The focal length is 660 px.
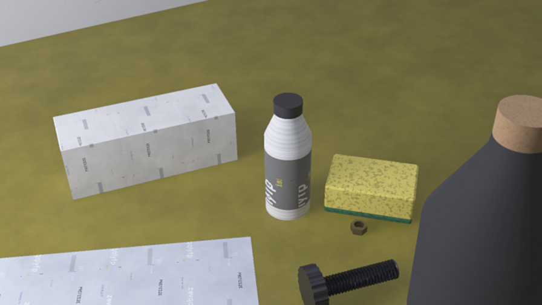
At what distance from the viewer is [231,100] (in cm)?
92.5

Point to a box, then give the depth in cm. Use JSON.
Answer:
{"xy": [146, 139], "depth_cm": 74.6}

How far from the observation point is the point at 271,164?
686 mm

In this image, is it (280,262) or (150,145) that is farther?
(150,145)

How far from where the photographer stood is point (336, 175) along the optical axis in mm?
728

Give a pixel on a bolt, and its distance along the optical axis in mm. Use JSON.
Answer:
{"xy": [342, 282], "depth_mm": 612}

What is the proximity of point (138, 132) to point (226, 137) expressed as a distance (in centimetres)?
10.8

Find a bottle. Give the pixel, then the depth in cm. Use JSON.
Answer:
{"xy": [288, 159], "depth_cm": 67.4}

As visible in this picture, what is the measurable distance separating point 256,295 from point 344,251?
108mm

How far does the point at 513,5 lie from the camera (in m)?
1.17

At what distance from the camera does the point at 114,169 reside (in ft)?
2.47

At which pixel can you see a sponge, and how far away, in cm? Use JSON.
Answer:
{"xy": [371, 188], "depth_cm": 70.9}

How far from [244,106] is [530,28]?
1.708 feet

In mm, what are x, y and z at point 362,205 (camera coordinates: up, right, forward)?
(-58, 99, 716)

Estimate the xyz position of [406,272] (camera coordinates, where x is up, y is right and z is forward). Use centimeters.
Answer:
(-12.1, 13.7, 66.1)

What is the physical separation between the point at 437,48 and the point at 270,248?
1.675ft

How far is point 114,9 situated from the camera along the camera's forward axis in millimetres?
1123

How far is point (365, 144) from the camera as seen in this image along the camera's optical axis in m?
0.84

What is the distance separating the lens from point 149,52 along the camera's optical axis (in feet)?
3.42

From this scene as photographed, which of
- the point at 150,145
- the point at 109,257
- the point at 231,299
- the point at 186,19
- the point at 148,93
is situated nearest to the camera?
the point at 231,299
